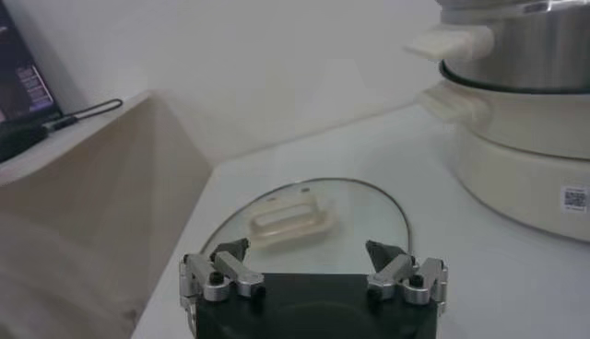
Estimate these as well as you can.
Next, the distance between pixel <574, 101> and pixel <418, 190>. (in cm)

I get 20.7 centimetres.

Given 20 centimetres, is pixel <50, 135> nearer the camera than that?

no

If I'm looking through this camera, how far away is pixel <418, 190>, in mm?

It's 399 millimetres away.

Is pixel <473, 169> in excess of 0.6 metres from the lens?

no

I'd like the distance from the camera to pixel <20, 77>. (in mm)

That's 591 millimetres.

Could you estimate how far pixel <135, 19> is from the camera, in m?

Approximately 0.562 metres.

